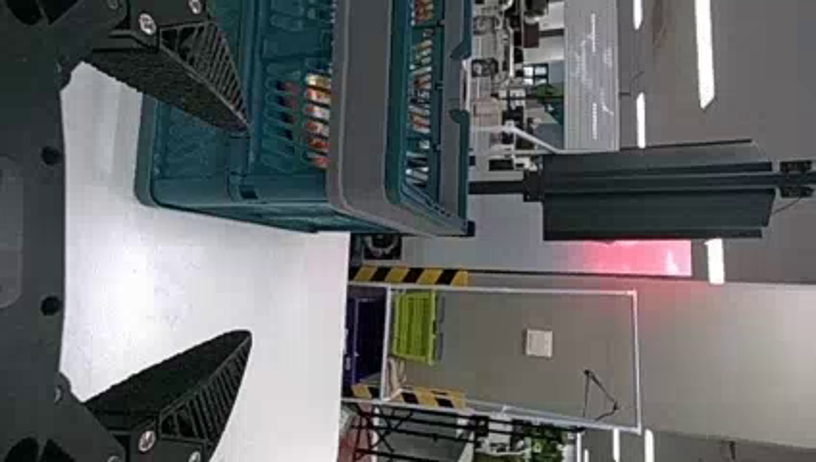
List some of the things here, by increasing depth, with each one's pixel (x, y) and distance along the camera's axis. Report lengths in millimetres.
teal plastic crate: [280, 174], 333 mm
green plastic crate: [414, 326], 1976 mm

